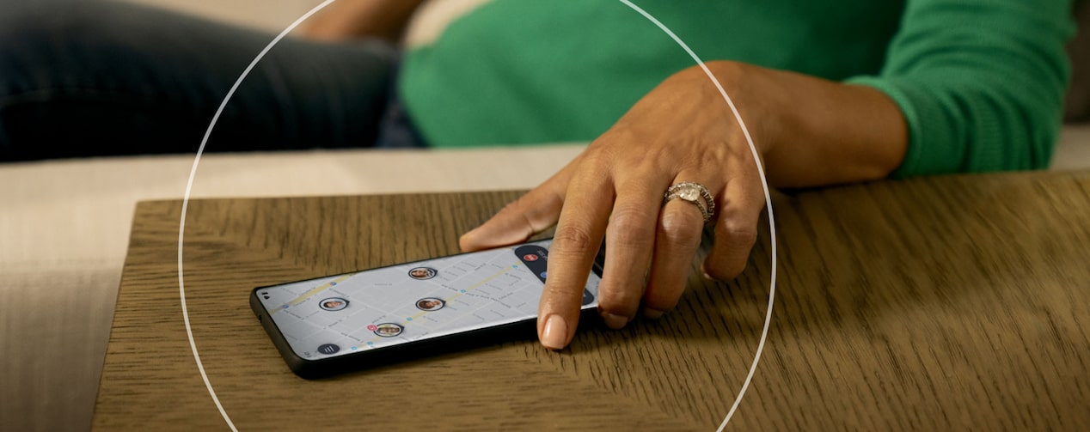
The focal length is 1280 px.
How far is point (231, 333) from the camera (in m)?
0.521
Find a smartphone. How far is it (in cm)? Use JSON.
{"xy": [410, 308], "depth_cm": 52.8}
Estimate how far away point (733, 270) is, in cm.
57.8
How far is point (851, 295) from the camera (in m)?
0.566
